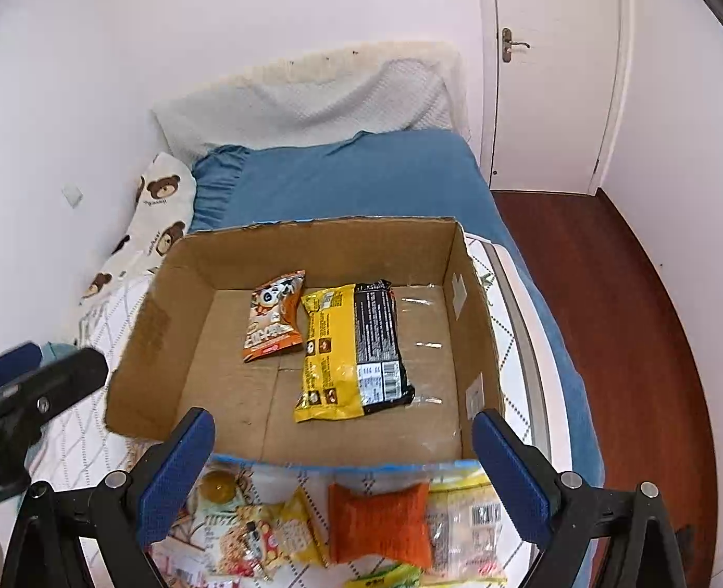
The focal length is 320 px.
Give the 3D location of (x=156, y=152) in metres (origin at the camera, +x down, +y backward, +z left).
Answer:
(-0.748, -1.277, 1.029)

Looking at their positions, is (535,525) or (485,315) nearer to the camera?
(535,525)

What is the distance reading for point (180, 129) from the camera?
4.224 feet

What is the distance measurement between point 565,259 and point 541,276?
212mm

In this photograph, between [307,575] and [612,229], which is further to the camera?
[612,229]

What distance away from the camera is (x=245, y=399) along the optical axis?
0.317m

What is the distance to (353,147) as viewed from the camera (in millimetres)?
1301

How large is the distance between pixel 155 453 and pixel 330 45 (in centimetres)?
153.7

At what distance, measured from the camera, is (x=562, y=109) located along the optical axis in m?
1.256

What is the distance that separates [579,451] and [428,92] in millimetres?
1440

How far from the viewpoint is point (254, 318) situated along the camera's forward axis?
1.174 feet

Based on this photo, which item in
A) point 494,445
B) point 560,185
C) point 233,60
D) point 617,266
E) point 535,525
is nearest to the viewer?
point 535,525

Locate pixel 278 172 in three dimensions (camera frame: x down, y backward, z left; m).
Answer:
(-0.514, -1.254, 0.341)

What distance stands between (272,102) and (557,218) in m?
1.598

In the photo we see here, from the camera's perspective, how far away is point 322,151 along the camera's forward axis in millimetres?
1312

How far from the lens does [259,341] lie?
0.343m

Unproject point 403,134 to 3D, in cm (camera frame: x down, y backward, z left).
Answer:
(-72.2, -131.9, -19.5)

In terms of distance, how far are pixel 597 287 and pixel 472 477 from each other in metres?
1.448

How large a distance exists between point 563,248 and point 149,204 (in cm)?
194.4

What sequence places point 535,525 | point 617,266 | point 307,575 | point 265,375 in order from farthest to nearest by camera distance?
point 617,266 → point 265,375 → point 307,575 → point 535,525

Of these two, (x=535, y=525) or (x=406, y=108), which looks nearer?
(x=535, y=525)

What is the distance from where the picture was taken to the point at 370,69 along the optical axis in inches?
45.27

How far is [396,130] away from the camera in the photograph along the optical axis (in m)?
1.357
